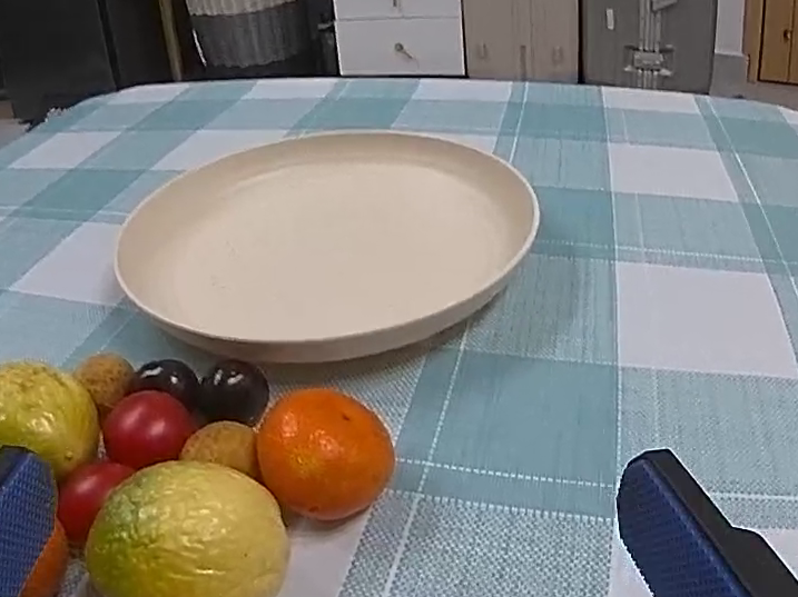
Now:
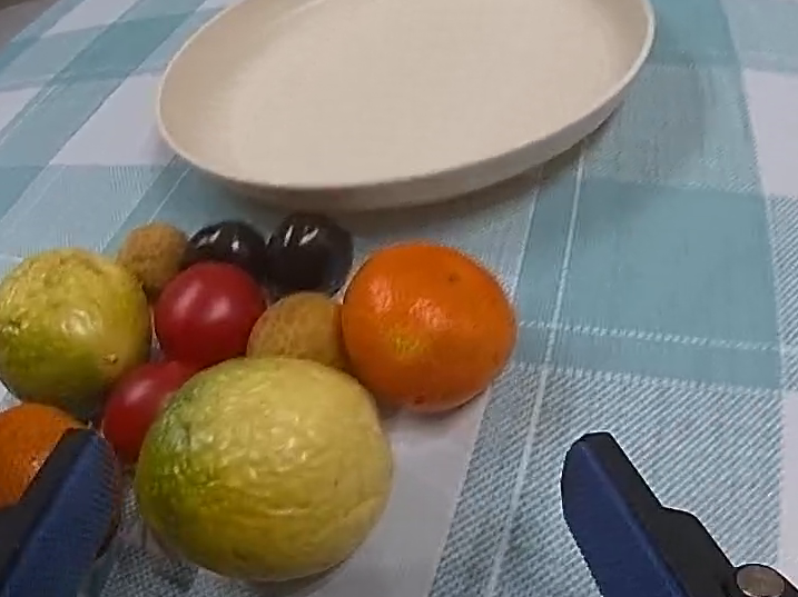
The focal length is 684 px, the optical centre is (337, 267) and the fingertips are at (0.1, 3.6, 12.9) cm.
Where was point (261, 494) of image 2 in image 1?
[190, 556]
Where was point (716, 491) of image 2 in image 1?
[550, 593]
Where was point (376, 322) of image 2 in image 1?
[283, 445]
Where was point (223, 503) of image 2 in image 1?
[159, 560]
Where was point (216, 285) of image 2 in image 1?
[156, 409]
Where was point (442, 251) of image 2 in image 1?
[340, 397]
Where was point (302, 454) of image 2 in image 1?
[223, 529]
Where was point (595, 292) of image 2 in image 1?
[465, 439]
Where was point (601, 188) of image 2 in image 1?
[479, 359]
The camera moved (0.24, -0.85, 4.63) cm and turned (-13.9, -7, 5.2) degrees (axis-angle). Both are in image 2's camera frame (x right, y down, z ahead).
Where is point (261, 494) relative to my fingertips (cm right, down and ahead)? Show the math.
Same point in image 1: (190, 556)
Lens distortion: too large to triangulate
Depth ≈ 11.7 cm
Right of the camera ≈ -1.4 cm
Down from the camera ≈ 4.1 cm
From the fingertips = (right, down, depth) - fingertips = (-1.4, 4.1, 11.7) - (0.1, 3.6, 12.9) = (-1.5, 0.5, -1.2) cm
Between the fingers? yes
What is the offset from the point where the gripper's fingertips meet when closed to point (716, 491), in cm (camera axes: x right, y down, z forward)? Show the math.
Same point in image 1: (550, 593)
Lens distortion: too large to triangulate
Depth ≈ 13.2 cm
Right of the camera ≈ 8.6 cm
Down from the camera ≈ 5.1 cm
From the fingertips = (right, down, depth) - fingertips = (8.6, 5.1, 13.2) - (0.1, 3.6, 12.9) = (8.5, 1.5, 0.3) cm
Between the fingers? no
